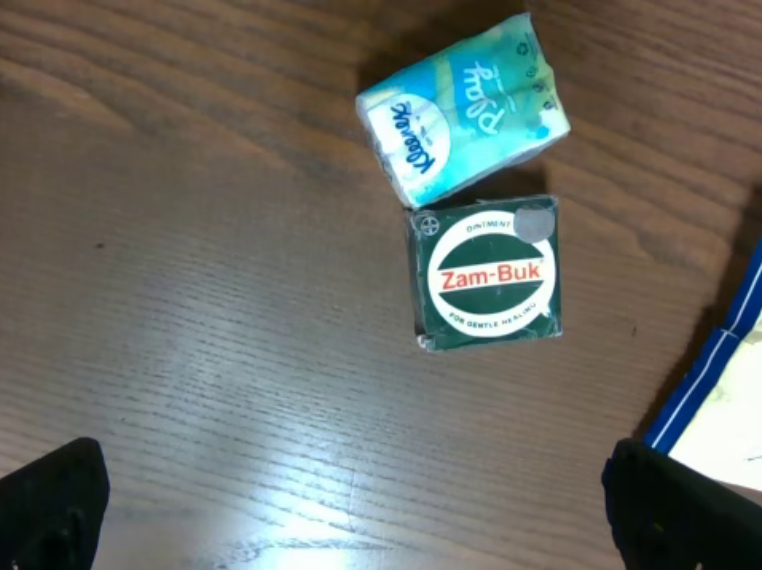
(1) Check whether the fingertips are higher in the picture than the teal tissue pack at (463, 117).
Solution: No.
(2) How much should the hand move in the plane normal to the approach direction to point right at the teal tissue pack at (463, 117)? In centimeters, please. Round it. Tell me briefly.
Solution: Shift 4 centimeters to the right and 4 centimeters up.
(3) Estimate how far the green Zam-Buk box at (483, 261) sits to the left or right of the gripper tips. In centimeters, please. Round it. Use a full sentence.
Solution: I need to move sideways to line up with the green Zam-Buk box at (483, 261), and the move is 6 centimeters to the right.
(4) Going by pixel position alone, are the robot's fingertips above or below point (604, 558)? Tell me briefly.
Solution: The robot's fingertips appear above point (604, 558) in the picture.
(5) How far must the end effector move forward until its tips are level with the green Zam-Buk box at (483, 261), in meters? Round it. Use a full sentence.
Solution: To be level with the green Zam-Buk box at (483, 261), the gripper must still advance 0.13 meters.
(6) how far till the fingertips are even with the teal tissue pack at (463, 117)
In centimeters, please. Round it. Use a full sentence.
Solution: For the fingertips to be even with the teal tissue pack at (463, 117), the arm must advance 14 centimeters.
